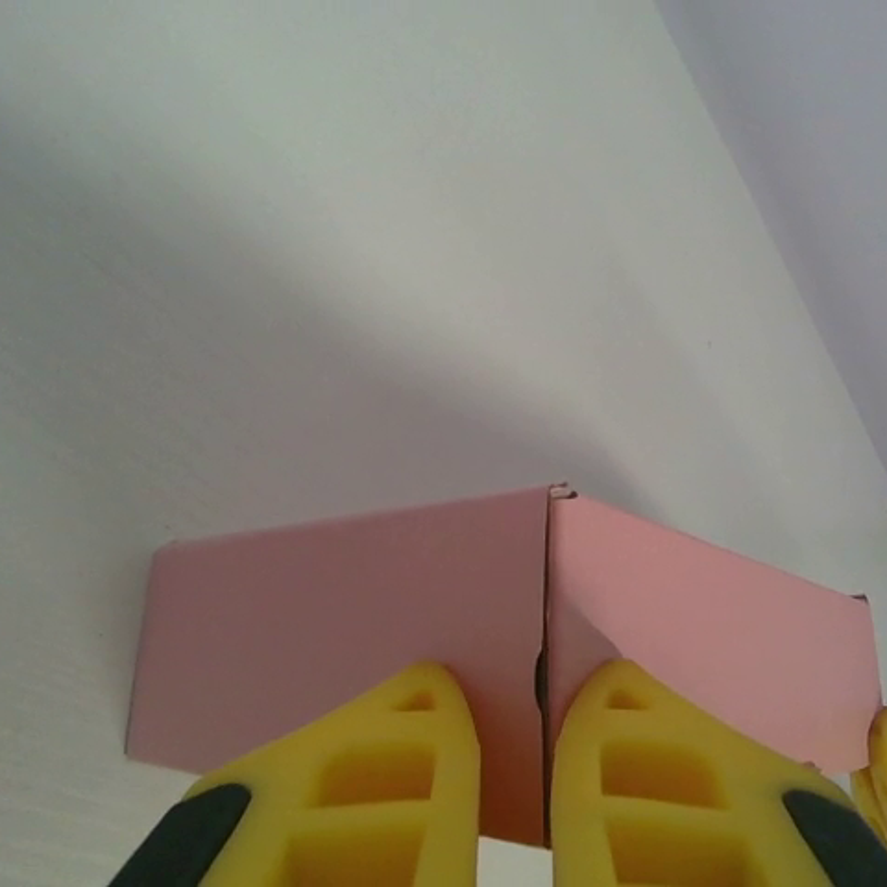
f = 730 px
**Where in the image do you see the box, and how far from the camera (in inches)?**
(353, 629), 4 inches

